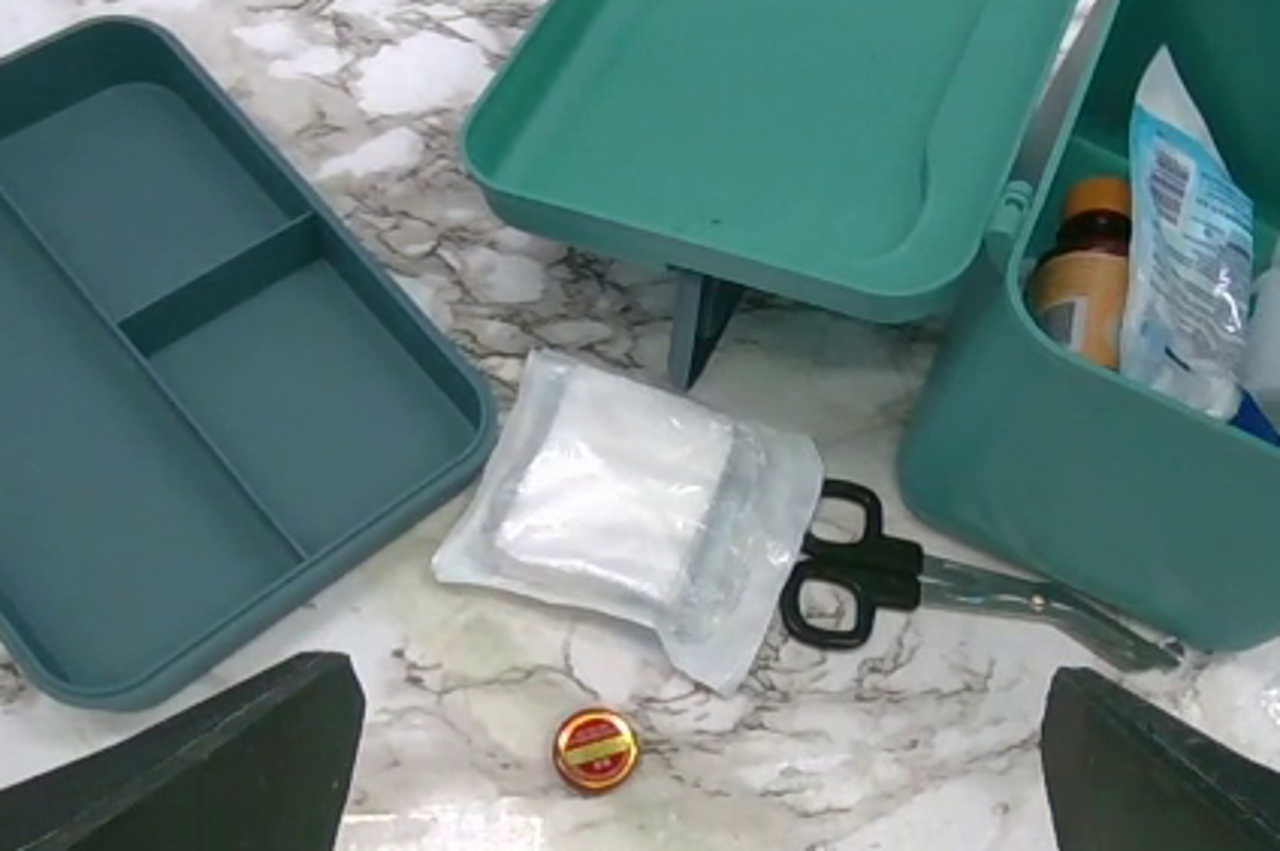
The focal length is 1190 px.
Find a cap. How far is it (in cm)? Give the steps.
Location: (593, 743)
Opposite edges: (556, 751), (638, 751)
Apparent size = 638 - 556 = 82 px
True size ≈ 2.5 cm
Depth = focal length * true size / apparent size = 1190 * 2.5 / 82 = 36.3 cm
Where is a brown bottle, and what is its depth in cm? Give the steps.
Location: (1076, 294)
Opposite edges: (1040, 264), (1127, 274)
Apparent size = sqrt((1127 - 1040)^2 + (274 - 264)^2) = 88 px
True size ≈ 3.1 cm
Depth = focal length * true size / apparent size = 1190 * 3.1 / 88 = 41.9 cm
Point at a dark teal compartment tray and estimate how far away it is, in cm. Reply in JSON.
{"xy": [149, 399], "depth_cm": 38.7}
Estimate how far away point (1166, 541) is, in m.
0.365
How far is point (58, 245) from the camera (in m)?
0.402
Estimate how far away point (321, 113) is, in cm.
44.2
